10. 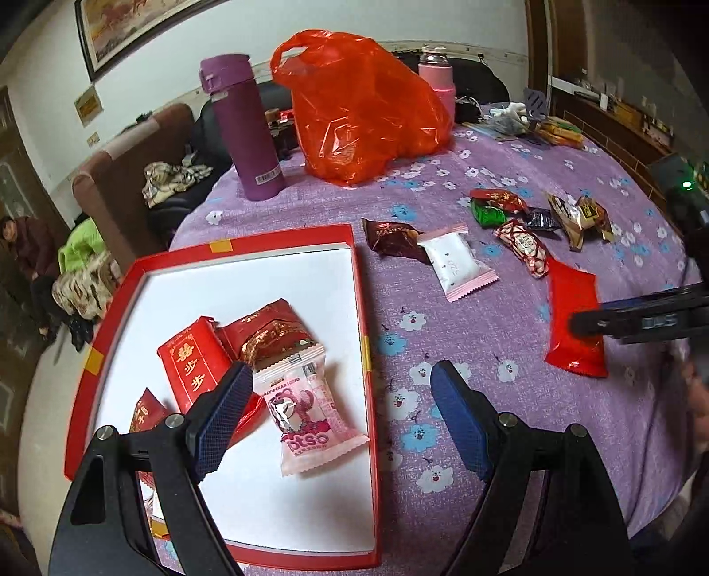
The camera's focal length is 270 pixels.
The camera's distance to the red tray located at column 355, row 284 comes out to 21.0 cm.
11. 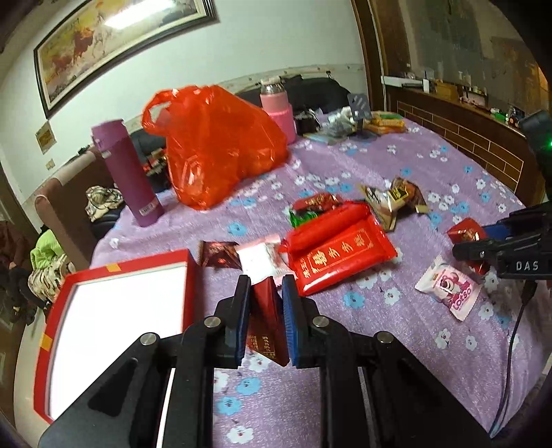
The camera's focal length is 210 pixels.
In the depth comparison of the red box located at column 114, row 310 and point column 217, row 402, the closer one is point column 217, row 402.
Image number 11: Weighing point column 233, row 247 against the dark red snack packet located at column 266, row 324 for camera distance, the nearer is the dark red snack packet located at column 266, row 324.
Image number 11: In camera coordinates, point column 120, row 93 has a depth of 122.1 cm.
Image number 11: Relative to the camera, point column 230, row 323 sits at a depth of 7.5 cm.
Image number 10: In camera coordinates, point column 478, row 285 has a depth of 20.8 cm.
